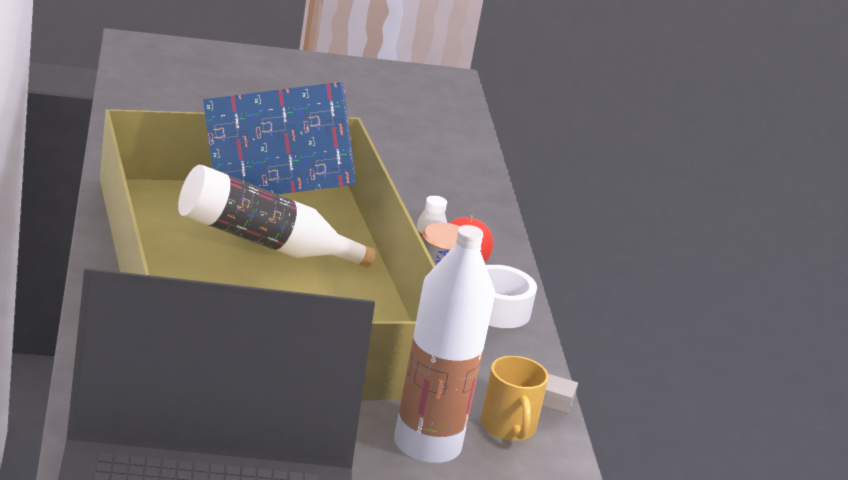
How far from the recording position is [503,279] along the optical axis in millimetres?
2570

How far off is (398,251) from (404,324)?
0.309 meters

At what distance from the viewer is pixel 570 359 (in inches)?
167.38

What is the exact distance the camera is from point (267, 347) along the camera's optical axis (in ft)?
6.868

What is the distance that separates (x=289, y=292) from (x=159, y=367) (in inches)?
7.08

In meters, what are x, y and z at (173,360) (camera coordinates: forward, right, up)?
(2.086, -0.300, -0.144)

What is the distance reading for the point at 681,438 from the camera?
13.220 ft

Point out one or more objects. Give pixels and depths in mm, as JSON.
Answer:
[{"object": "bottle", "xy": [264, 217], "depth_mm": 2460}]

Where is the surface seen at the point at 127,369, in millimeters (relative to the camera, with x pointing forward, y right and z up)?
(2082, -354, -155)

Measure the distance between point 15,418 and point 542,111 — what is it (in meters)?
2.353

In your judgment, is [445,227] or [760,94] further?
[760,94]

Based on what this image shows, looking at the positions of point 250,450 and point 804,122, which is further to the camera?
point 804,122

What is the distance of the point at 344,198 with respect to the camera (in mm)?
2770

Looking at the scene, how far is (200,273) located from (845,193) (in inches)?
129.53

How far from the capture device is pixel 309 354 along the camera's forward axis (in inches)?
82.70

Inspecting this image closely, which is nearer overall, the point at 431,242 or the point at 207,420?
the point at 207,420

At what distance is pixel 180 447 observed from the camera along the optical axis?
211.0 centimetres

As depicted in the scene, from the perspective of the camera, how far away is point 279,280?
8.257 ft
